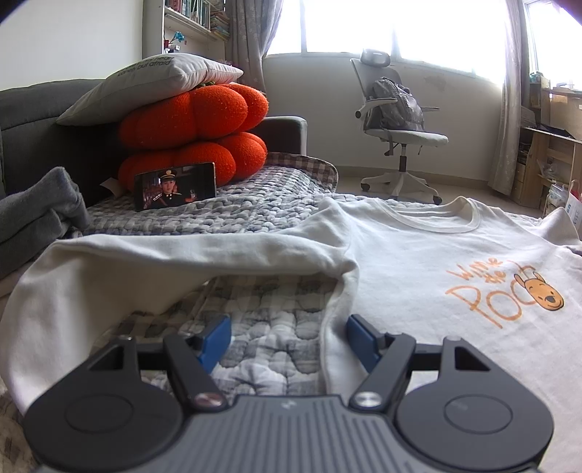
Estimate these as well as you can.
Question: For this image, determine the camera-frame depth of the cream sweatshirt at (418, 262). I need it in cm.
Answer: 22.4 cm

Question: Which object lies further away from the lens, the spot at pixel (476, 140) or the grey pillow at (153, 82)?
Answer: The spot at pixel (476, 140)

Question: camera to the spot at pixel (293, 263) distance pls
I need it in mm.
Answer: 188 mm

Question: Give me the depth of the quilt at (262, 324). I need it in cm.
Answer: 17.1 cm

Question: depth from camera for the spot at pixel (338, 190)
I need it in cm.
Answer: 185.9 cm

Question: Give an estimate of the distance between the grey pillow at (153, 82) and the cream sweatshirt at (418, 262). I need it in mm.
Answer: 534 mm

